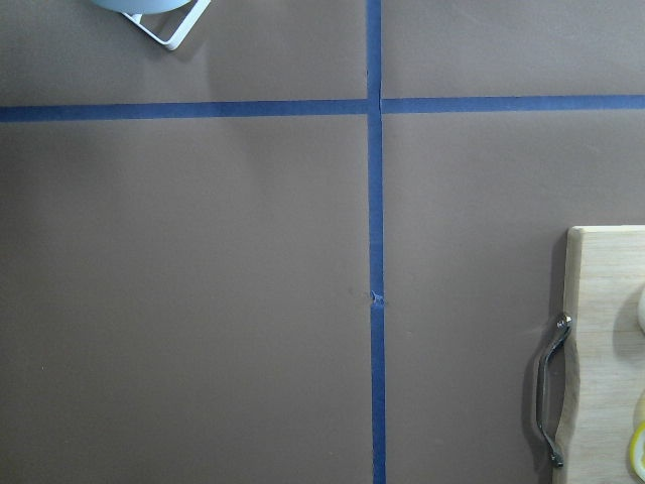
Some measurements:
[request] If you measured straight from point (621, 138) to point (231, 339) with a ruler, what would you get?
a: 31 centimetres
b: 47 centimetres
[reply] a
[request] If you measured straight from point (431, 130) to point (336, 111) with a ruler, what would you get?
a: 7 centimetres
b: 3 centimetres
[reply] a
[request] If you measured straight from point (53, 398) to point (209, 385) with a ruler, what would you get?
a: 46 centimetres
b: 22 centimetres
c: 93 centimetres
d: 11 centimetres
[reply] d
